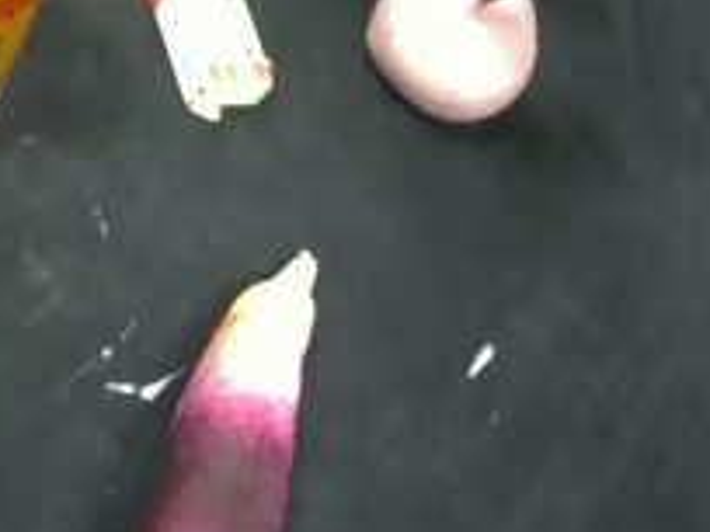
Question: Tell me how far into the scene the surface at <530, 106> sits, measured from the camera. Report lengths in cm.
Answer: 48.5

Question: Tell me the distance from the camera to the surface at <537, 439>. Report lengths in cm.
Answer: 40.3

Question: Compute the norm of the vector from the surface at <468, 113> to the surface at <603, 144>. Report lengths in cm.
Answer: 8.8

Question: The surface at <603, 144> is how far from the camera (cm)?
Answer: 49.9

Question: What's the z-distance of the surface at <283, 186> from the camera (cm)?
Answer: 39.5

Question: Need depth of the surface at <234, 95> from the camera. Report lengths in cm.
Answer: 39.5

Question: How far into the scene is the surface at <468, 113>, counting from the camera (cm)?
Answer: 44.0

Question: How far away from the viewer does the surface at <499, 300> sit (cm)?
Answer: 42.4

